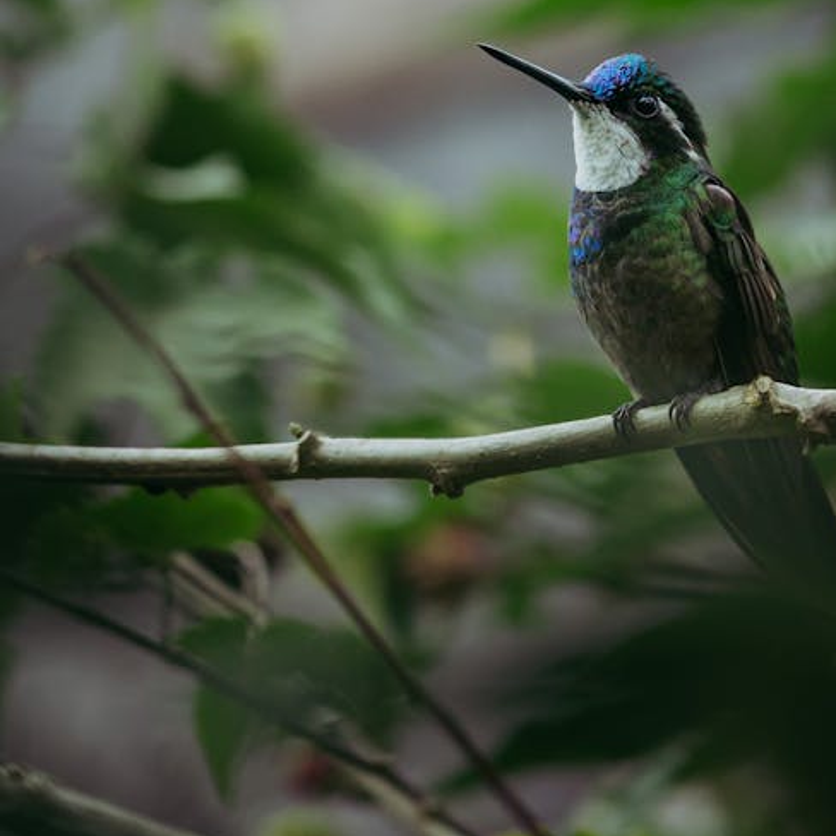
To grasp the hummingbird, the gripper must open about 2.9 cm.
